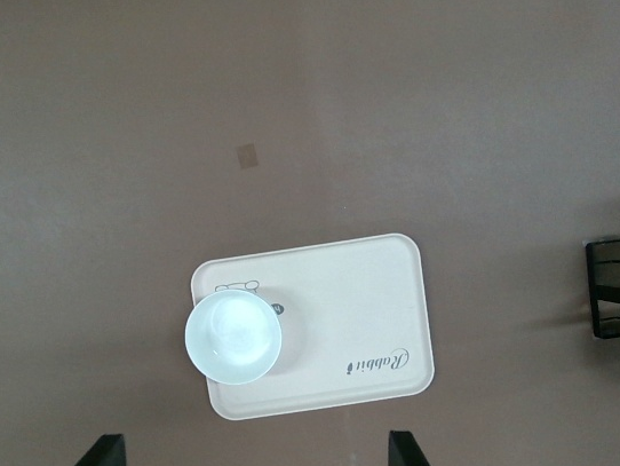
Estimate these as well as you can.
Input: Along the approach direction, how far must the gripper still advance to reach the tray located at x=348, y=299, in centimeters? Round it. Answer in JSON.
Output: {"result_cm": 43}
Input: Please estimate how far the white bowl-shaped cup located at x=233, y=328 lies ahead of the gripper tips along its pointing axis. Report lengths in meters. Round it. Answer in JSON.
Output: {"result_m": 0.42}
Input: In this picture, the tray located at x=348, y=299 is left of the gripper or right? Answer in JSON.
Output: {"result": "right"}
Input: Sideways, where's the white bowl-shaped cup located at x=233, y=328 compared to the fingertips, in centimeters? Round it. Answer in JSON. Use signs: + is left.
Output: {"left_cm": 6}
